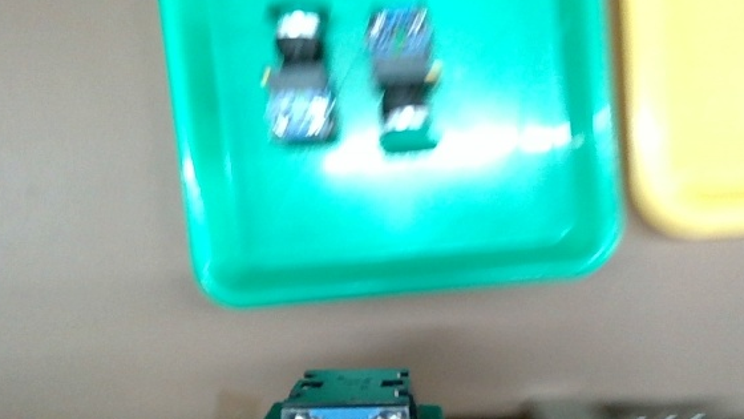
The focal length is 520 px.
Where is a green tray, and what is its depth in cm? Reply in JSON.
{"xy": [514, 200], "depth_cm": 31.5}
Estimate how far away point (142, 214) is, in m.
0.336
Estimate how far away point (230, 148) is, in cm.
32.7
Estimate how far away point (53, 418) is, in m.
0.353
